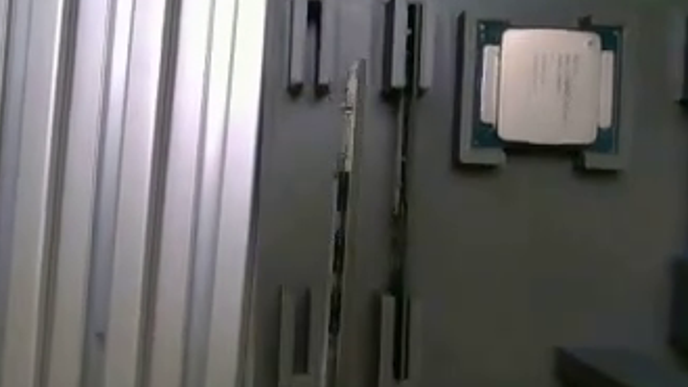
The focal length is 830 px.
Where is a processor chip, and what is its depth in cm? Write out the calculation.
Pixel: (546, 84)
Endpoints: (481, 84), (602, 89)
Apparent span = sqrt((602 - 481)^2 + (89 - 84)^2) = 121 px
True span ≈ 4.5 cm
Distance = focal length * true span / apparent span = 830 * 4.5 / 121 = 30.9 cm
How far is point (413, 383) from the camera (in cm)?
29.8
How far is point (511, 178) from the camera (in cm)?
31.5
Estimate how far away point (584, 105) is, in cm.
30.1
